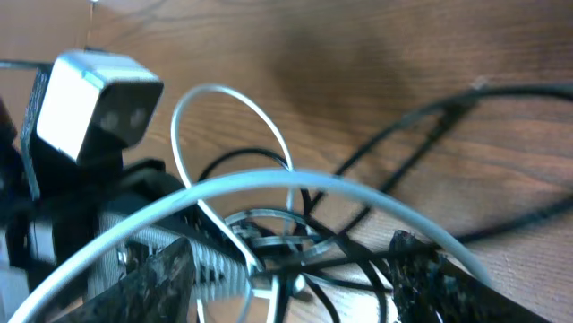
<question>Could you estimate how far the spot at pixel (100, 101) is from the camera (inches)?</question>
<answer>Close to 4.5 in.</answer>
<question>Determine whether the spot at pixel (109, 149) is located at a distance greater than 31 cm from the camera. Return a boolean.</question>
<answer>False</answer>
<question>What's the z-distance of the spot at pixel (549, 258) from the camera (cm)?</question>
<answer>The depth is 20.6 cm.</answer>
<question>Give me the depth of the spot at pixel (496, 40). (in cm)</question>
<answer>23.6 cm, roughly.</answer>
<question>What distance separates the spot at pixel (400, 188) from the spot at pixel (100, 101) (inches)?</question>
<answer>9.6 in or so.</answer>
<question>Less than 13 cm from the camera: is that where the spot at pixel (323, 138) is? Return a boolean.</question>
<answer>False</answer>
